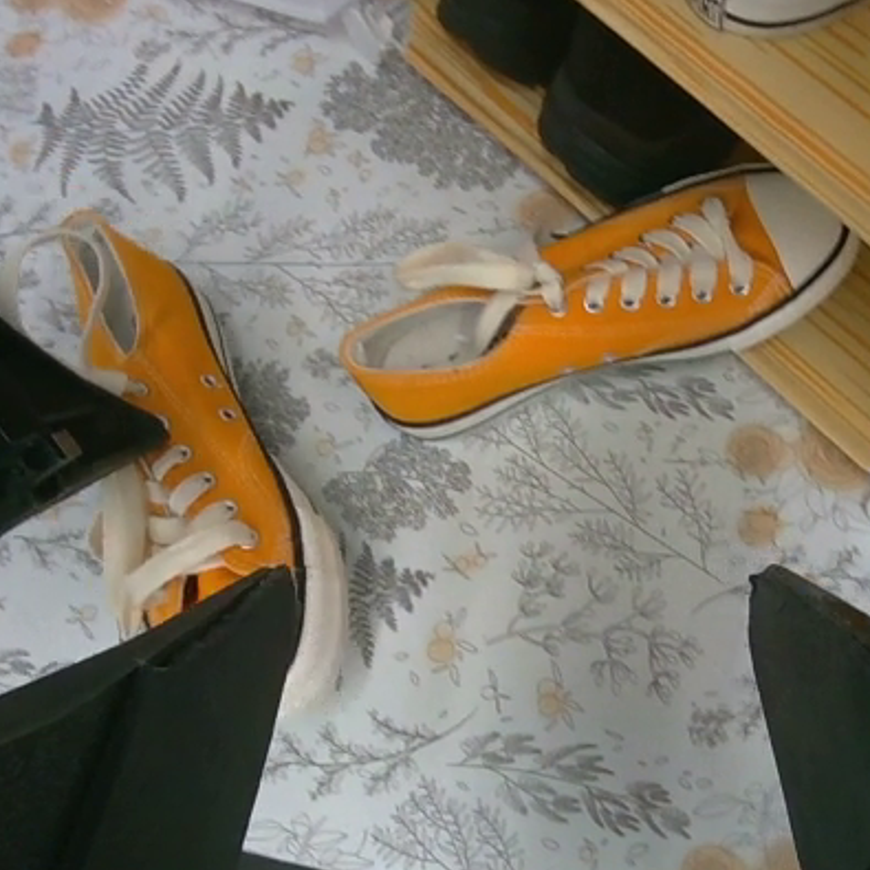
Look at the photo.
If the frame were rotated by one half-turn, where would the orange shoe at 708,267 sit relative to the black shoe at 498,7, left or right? left
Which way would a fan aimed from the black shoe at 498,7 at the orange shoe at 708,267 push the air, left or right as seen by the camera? right
